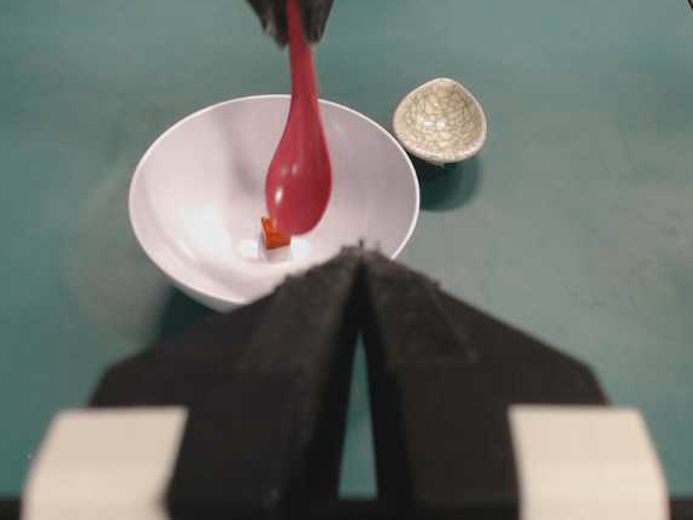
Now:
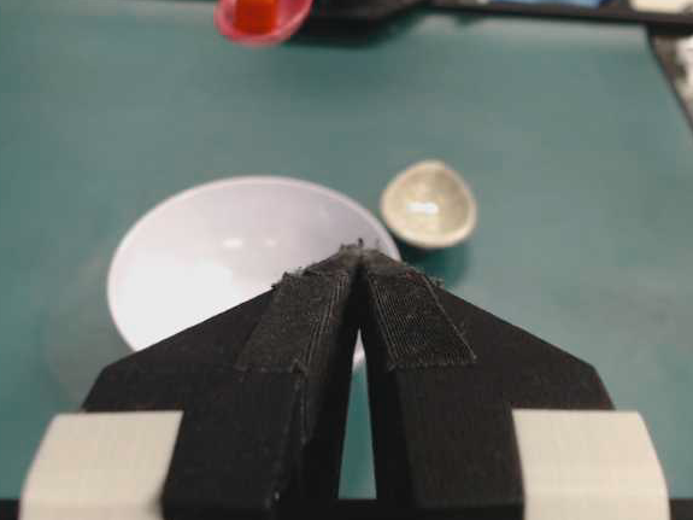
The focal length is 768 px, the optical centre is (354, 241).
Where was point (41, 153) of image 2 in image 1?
[52, 77]
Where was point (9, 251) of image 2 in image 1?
[25, 174]
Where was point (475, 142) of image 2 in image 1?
[487, 59]
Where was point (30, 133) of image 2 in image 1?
[40, 56]
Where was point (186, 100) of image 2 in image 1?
[194, 21]
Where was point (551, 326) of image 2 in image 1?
[563, 239]
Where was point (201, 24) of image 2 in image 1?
out of view
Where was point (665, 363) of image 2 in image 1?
[676, 273]
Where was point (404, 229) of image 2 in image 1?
[417, 144]
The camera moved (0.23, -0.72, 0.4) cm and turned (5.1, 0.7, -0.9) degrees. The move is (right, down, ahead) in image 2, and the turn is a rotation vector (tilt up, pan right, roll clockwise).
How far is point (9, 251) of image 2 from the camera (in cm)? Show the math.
In image 1: (25, 174)
Lens distortion: small
Without the rotation = (25, 174) rotated by (-5.1, -0.7, 0.9) degrees = (16, 237)
Disparity in y = 237 - 251 = -14 px
Pixels from centre = 237 - 241 = -4 px
Depth = (focal length × move down - pixels from centre × move ahead) / disparity = (768 × (-0.72) - (-4) × 0.4) / (-14) = (-552.96 - (-1.6)) / (-14) = -551.36 / (-14) = 39.4 cm
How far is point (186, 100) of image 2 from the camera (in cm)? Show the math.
In image 1: (194, 21)
Lens distortion: small
Without the rotation = (194, 21) rotated by (-5.1, -0.7, 0.9) degrees = (191, 90)
Disparity in y = 90 - 100 = -10 px
Pixels from centre = 90 - 241 = -151 px
Depth = (focal length × move down - pixels from centre × move ahead) / disparity = (768 × (-0.72) - (-151) × 0.4) / (-10) = (-552.96 - (-60.4)) / (-10) = -492.56 / (-10) = 49.3 cm
